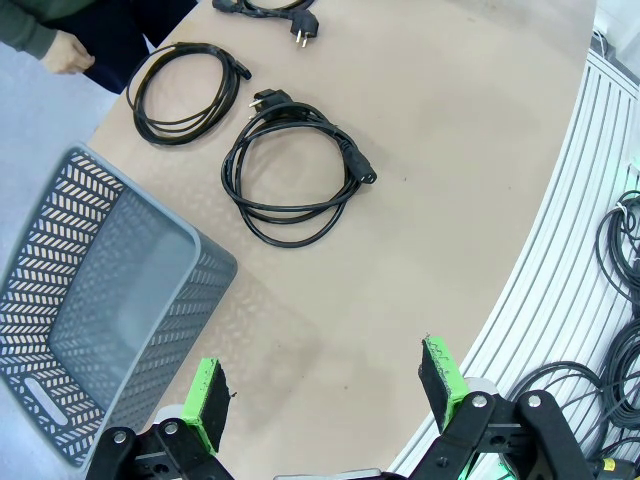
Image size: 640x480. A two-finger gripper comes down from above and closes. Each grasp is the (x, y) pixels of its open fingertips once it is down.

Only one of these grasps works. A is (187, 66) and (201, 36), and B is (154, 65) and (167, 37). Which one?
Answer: A

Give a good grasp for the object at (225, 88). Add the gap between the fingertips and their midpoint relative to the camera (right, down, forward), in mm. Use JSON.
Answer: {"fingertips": [[216, 72], [239, 56]], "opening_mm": 40, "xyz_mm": [-118, -254, 449]}

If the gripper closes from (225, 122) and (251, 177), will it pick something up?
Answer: No

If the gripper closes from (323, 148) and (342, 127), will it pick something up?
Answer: Yes

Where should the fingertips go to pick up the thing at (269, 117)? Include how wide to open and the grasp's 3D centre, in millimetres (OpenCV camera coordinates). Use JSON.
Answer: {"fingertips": [[304, 144], [331, 118]], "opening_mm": 47, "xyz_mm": [6, -139, 417]}

